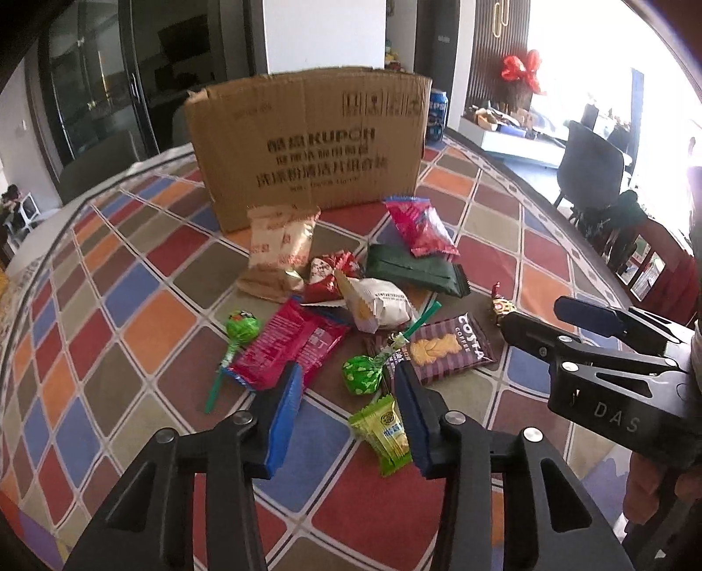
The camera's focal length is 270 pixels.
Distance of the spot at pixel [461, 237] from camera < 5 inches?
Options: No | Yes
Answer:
No
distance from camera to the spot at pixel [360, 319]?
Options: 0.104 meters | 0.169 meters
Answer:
0.169 meters
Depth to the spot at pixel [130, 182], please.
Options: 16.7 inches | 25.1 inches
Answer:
16.7 inches
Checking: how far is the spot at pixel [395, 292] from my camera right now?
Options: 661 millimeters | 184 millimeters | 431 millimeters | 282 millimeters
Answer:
184 millimeters
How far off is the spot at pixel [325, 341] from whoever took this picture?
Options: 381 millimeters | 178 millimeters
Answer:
178 millimeters
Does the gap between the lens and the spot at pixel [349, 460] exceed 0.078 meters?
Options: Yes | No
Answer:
Yes
